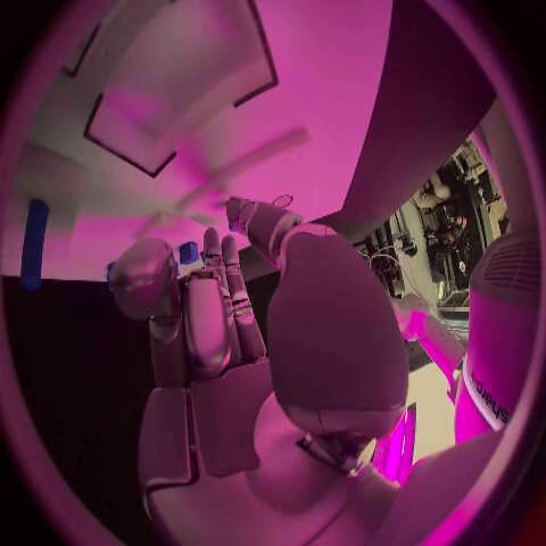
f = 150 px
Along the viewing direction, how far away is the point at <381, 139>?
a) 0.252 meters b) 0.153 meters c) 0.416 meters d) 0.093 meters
d
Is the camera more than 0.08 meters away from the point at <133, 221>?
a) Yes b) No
a
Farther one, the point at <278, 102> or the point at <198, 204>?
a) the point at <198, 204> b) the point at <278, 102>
a
